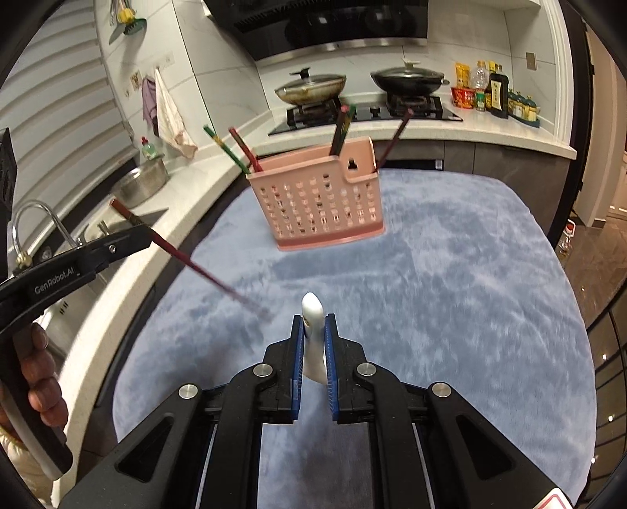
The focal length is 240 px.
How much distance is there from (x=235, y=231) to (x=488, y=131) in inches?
33.75

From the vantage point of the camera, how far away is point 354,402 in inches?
2.70

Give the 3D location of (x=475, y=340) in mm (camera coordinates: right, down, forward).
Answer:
(181, 88, 220)

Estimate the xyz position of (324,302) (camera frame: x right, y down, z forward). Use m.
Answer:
(0.012, 0.051, 0.316)

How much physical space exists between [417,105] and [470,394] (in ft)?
3.42

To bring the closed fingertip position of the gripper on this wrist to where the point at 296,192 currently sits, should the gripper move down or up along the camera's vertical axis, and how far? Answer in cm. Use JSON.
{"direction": "up", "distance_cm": 13.8}

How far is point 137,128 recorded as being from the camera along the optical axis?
2.526 feet

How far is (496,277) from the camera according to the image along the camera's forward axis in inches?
10.30

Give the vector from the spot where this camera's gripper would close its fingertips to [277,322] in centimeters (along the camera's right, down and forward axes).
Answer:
(-5.0, 4.1, 18.0)

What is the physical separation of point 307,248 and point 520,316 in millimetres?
337

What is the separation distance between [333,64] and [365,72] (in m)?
0.17

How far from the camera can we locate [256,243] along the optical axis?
0.45 meters

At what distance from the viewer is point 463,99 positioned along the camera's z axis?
797 mm

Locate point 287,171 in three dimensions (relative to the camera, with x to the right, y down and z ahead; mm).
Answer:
(-37, -125, 313)

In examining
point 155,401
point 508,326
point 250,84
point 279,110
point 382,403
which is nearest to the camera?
point 382,403

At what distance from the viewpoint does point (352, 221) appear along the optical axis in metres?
0.37

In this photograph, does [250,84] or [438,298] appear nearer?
[438,298]

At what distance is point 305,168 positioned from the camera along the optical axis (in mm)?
309

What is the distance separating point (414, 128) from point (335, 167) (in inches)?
21.58

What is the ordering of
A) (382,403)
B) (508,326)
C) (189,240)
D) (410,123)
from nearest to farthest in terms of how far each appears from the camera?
(382,403), (508,326), (189,240), (410,123)

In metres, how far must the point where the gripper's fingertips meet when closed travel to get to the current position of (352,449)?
0.15

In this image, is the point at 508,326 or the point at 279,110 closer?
the point at 508,326

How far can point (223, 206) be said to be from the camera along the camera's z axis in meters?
0.66

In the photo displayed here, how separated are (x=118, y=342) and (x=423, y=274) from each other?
20.76 inches

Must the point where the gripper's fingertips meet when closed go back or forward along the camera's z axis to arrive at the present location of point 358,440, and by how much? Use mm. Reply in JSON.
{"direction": "forward", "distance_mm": 57}

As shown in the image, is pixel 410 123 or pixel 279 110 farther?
pixel 279 110

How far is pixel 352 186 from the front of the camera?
0.33 m
